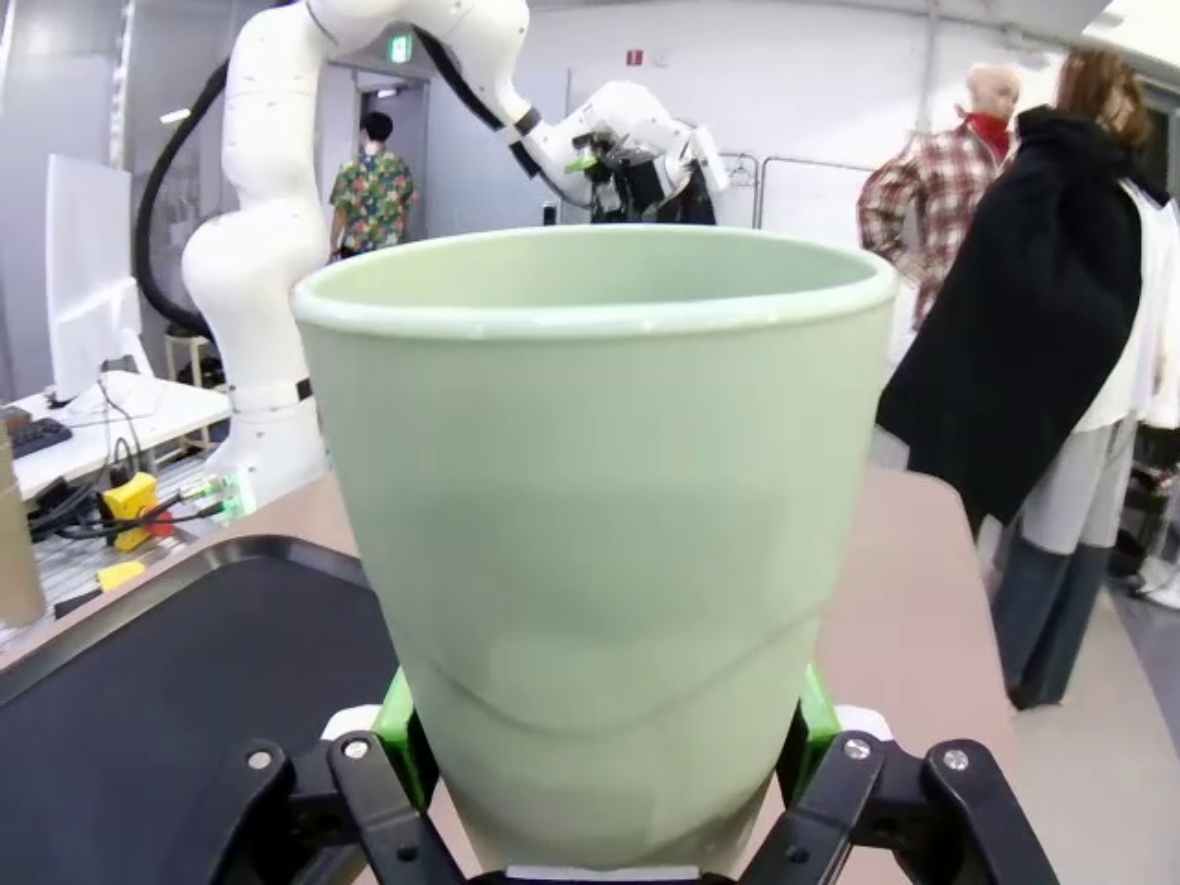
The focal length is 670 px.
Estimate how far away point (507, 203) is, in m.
3.809
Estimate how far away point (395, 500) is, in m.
0.070
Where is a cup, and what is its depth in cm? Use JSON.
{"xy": [598, 533], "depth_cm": 6.5}
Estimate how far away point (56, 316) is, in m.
0.701
